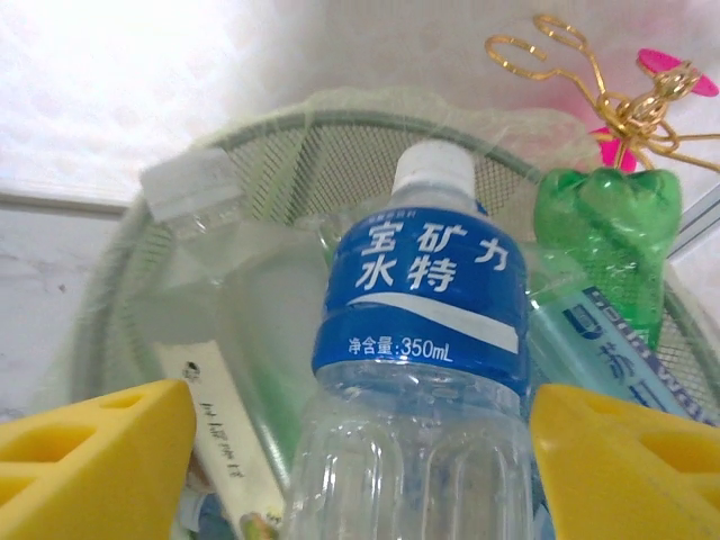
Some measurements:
<question>What's the distance to the blue label at pixel (422, 305) from the camera position? Report lengths in centimetres. Spell it out.</question>
<answer>Eleven centimetres</answer>
<question>Now find how far pixel (344, 190) is from the blue label at pixel (422, 305). Report lengths in centimetres. Spell it out.</question>
<answer>Eighteen centimetres</answer>
<question>Depth to pixel (164, 138), please. Report lengths in centimetres. Spell it out.</question>
<answer>Forty-three centimetres</answer>
<question>Give the 3D distance separating pixel (246, 480) and pixel (488, 354). Report lengths in centimetres. Spell it out.</question>
<answer>Seven centimetres</answer>
<question>Tell me the distance between pixel (92, 69) and pixel (164, 138). Report lengths in centimetres. Spell it out.</question>
<answer>Eight centimetres</answer>
<question>What's the camera depth reading for pixel (488, 354)? Report lengths in centimetres. Spell it out.</question>
<answer>Eleven centimetres</answer>
<question>Can you tell how far pixel (246, 480) is from the camera? Report lengths in centimetres. Spell it out.</question>
<answer>Twelve centimetres</answer>
